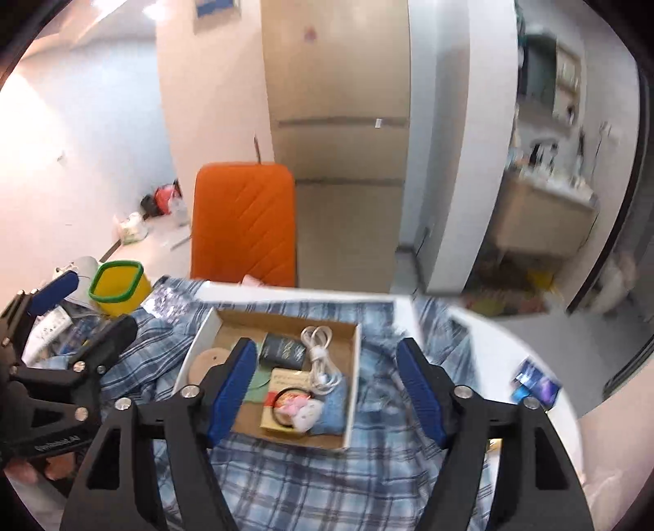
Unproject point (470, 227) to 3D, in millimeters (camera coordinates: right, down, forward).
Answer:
(705, -237, 1076)

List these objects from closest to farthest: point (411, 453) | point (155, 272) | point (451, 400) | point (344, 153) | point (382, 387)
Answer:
point (451, 400) → point (411, 453) → point (382, 387) → point (344, 153) → point (155, 272)

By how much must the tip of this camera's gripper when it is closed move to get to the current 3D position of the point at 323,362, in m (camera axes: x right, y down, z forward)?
(-0.006, 0.088, 0.215)

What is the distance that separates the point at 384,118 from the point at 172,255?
1927 millimetres

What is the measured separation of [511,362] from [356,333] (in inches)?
11.77

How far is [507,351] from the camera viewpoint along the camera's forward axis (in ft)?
1.19

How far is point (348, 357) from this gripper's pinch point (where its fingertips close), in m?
0.27

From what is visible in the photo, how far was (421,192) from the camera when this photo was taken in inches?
57.13

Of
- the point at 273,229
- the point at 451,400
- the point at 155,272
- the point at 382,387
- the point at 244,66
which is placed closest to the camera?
the point at 451,400

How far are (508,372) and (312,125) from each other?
932 millimetres

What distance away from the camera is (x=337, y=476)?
242mm

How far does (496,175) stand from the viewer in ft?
2.86

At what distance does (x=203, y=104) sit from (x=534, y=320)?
2472mm

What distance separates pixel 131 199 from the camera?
7.287ft

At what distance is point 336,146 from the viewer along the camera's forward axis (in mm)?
845

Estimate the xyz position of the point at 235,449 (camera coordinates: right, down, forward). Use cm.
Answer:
(-12.5, 23.9, 26.6)

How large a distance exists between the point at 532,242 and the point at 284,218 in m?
1.33

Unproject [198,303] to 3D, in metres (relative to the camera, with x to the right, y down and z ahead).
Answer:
(-0.261, 0.057, 0.462)

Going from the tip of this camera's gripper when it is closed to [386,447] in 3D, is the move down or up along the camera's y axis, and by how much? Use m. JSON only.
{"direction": "down", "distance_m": 0.186}

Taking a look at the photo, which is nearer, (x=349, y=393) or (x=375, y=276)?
(x=349, y=393)

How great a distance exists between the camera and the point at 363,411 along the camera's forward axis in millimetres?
314

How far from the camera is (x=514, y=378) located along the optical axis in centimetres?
31.4

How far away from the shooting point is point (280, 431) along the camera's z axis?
0.910 ft

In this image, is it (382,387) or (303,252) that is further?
(303,252)

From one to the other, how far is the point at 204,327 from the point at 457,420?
38.7cm

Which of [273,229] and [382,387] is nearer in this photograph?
[382,387]

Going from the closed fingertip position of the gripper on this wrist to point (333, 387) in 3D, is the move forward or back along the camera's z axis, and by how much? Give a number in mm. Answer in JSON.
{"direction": "forward", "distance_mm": 188}
